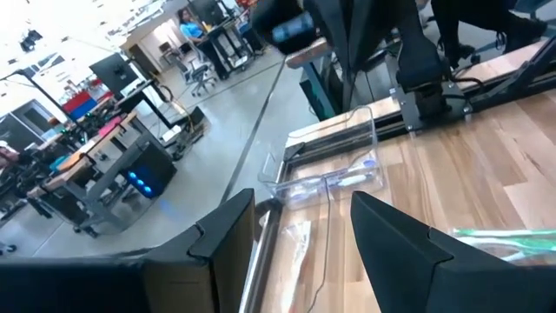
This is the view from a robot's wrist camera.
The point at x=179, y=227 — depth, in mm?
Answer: 2642 mm
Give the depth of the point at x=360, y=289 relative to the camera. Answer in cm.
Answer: 43.0 cm
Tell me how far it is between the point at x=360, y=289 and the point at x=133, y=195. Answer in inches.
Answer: 158.2 in
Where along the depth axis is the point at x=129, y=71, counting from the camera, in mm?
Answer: 4005 mm
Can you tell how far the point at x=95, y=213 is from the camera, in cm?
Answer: 307.1 cm
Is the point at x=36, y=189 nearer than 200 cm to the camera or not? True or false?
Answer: False
